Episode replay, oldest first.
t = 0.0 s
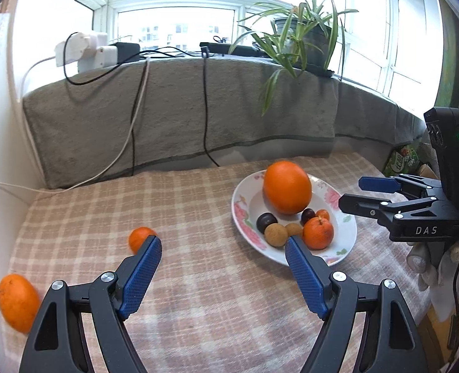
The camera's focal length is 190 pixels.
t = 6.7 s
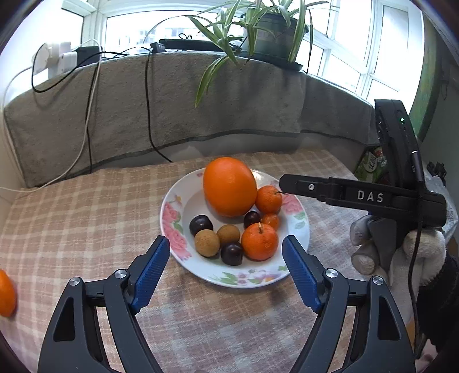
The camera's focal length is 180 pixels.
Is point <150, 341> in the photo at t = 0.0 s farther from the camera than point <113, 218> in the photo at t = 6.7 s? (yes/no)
no
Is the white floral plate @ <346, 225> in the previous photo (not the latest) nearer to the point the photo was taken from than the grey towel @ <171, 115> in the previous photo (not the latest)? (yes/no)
yes
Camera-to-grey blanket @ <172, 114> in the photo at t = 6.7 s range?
0.274 metres
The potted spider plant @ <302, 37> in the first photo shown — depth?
0.195 metres
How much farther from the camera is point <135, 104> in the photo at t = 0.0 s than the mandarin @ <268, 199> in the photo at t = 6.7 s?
0.044 metres
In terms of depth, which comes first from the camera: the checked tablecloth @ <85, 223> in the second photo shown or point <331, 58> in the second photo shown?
the checked tablecloth @ <85, 223> in the second photo shown
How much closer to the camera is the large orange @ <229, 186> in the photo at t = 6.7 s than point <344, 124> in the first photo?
0.229 metres
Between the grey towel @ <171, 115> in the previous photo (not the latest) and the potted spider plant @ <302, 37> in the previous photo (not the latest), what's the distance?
0.241 metres
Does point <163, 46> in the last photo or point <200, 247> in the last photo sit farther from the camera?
point <163, 46> in the last photo
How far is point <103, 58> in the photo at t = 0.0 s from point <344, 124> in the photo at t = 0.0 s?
0.551 metres
